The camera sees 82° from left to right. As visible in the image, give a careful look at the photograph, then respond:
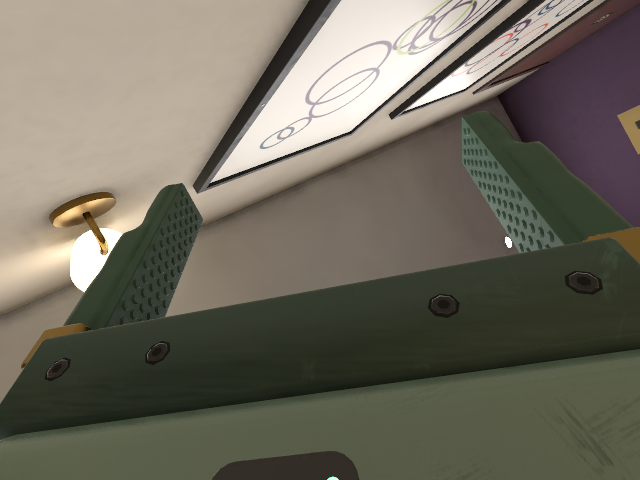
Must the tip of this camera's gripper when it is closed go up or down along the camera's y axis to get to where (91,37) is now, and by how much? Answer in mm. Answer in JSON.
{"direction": "up", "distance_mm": 137}

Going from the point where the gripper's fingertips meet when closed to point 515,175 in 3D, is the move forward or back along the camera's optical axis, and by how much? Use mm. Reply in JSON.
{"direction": "back", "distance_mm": 49}

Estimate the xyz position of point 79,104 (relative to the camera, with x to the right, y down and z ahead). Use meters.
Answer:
(-0.240, -0.135, 0.370)

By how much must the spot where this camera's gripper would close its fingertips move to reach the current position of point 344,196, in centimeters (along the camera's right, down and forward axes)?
(11.9, -18.4, 165.7)

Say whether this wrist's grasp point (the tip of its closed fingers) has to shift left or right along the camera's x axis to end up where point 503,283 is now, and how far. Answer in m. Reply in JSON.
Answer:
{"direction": "right", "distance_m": 0.029}

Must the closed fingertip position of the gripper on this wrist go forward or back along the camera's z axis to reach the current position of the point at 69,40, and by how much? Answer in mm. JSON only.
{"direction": "forward", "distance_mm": 142}

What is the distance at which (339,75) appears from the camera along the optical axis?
636 millimetres

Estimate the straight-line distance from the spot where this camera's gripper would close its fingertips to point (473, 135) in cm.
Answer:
5.8

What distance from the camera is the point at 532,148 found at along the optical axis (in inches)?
4.24

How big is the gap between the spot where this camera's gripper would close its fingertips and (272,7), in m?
0.326

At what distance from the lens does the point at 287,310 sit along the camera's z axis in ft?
0.219

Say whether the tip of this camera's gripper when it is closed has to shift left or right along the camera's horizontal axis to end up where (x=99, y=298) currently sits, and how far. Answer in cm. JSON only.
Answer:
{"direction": "left", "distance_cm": 6.2}

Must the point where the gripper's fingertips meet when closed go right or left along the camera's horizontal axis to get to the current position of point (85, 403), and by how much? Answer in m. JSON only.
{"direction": "left", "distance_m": 0.039}

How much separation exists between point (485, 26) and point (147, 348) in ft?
3.509

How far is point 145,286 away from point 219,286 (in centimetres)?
129.3

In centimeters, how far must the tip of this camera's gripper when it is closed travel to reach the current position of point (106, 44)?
28.2

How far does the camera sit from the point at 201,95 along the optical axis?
0.481 meters

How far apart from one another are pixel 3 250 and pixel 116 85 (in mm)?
431

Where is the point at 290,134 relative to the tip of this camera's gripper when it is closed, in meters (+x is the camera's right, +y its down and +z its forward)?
(-0.065, -0.204, 0.664)

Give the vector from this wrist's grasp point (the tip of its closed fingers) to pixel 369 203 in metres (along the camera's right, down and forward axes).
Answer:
(0.251, -0.158, 1.734)
